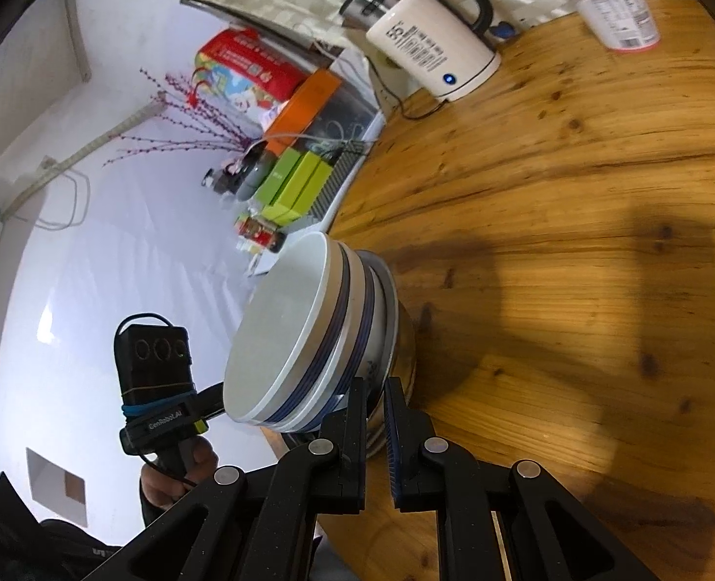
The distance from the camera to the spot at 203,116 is 867 millimeters.
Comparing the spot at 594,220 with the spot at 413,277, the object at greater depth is the spot at 413,277.
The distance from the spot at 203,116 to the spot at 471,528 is 1227 millimeters.
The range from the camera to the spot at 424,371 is 214 millimeters.
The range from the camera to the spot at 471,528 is 40 millimeters.
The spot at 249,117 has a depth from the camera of 725 millimeters.
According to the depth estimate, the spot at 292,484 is 59 millimeters from the camera.
